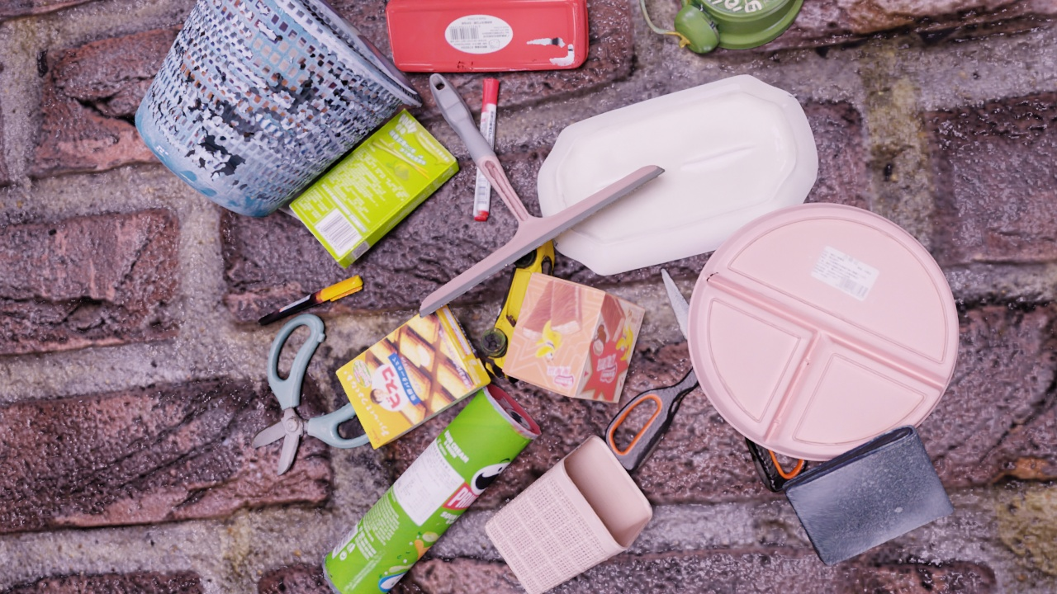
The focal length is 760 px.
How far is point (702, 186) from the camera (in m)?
0.699
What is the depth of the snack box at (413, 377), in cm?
71.8
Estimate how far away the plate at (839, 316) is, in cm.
66.1
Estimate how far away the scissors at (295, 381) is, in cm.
78.7
